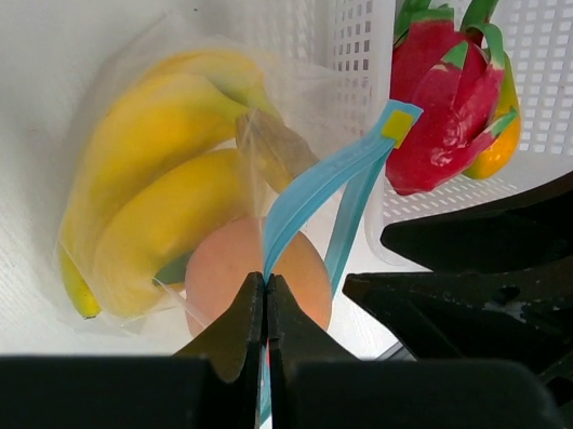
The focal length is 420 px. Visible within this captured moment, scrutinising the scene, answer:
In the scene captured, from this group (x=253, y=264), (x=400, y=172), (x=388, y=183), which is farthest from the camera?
(x=388, y=183)

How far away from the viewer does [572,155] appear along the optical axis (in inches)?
14.90

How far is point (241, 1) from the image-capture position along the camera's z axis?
0.284 metres

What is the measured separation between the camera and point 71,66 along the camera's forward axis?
0.797 ft

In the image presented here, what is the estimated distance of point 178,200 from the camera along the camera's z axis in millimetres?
201

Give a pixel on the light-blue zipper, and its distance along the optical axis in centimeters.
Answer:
(310,187), 14.6 centimeters

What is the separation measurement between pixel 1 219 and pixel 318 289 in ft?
0.630

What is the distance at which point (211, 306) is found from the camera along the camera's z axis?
0.611ft

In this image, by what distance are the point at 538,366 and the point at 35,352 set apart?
0.950 feet

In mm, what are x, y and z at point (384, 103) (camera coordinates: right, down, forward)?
(54, -61, 236)

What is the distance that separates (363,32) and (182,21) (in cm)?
11.4

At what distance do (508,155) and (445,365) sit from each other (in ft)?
1.234

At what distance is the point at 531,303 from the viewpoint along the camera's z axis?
0.425 feet

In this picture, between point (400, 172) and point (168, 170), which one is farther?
point (400, 172)

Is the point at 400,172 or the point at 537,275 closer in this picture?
the point at 537,275

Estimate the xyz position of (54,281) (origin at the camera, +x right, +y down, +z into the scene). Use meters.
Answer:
(-0.151, 0.044, 0.268)

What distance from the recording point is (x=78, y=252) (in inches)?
8.96

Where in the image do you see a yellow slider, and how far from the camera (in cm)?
(398, 125), 18.1 cm

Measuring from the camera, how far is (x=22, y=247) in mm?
253
